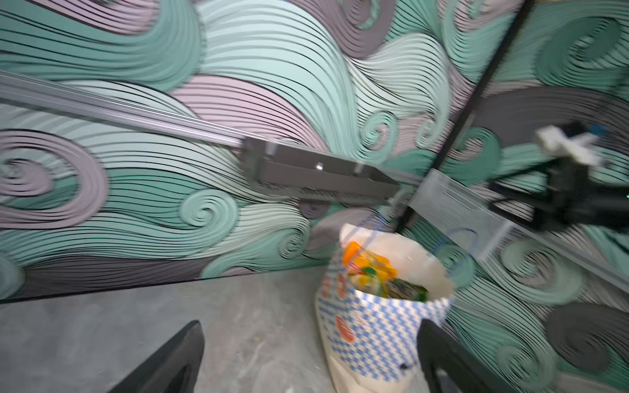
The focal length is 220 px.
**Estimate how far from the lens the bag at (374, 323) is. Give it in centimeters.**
39.2

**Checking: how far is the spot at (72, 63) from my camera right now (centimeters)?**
33.1

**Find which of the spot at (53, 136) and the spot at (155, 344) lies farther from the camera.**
spot at (155, 344)

